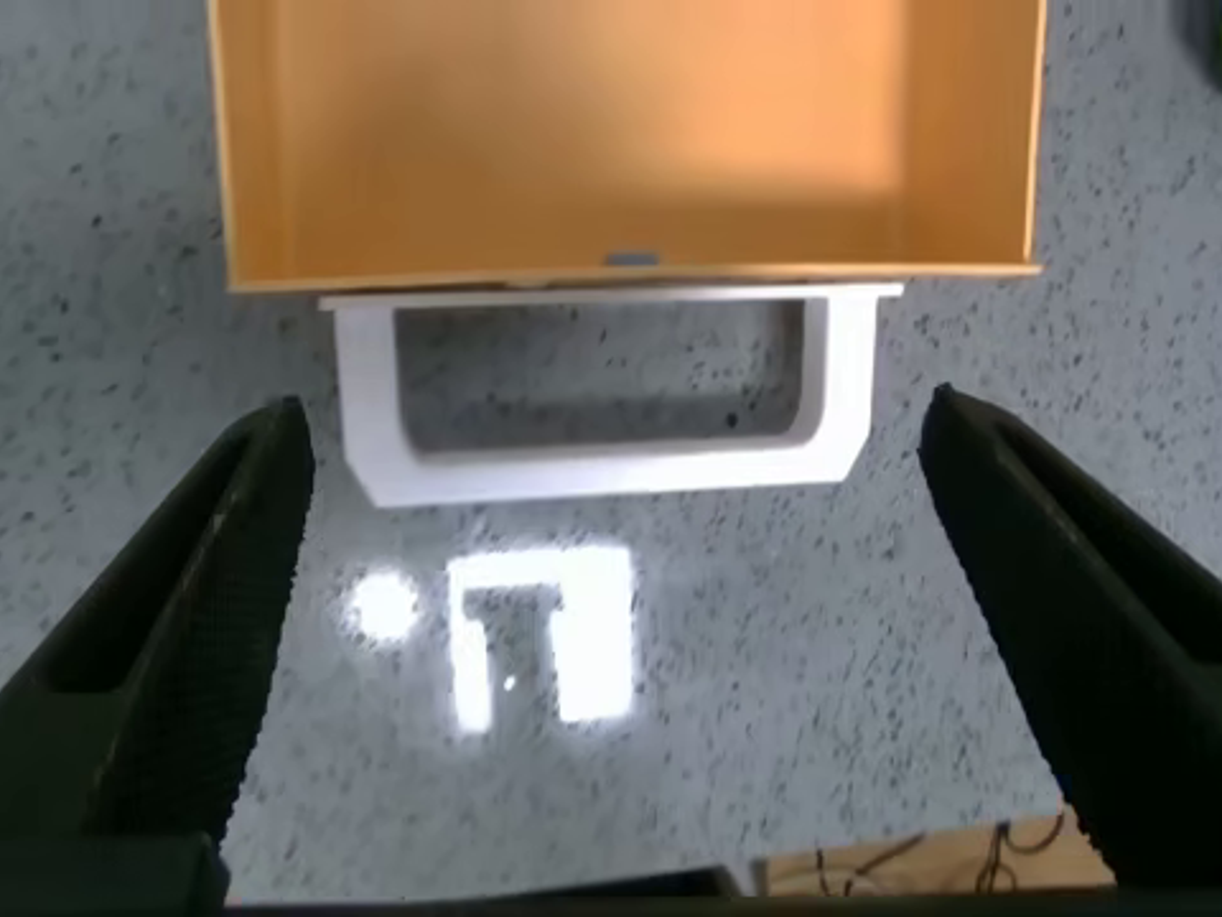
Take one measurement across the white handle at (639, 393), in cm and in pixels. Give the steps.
True size ≈ 14.5 cm
Edge pixels: (342, 401), (869, 388)
Apparent size = sqrt((869 - 342)^2 + (401 - 388)^2) = 527 px
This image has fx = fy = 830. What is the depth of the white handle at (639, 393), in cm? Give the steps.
Depth = focal length * true size / apparent size = 830 * 14.5 / 527 = 22.8 cm
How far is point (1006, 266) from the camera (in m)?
0.20
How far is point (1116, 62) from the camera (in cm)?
26.6
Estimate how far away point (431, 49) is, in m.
0.23
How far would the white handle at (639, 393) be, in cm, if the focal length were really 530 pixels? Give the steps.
Depth = focal length * true size / apparent size = 530 * 14.5 / 527 = 14.6 cm
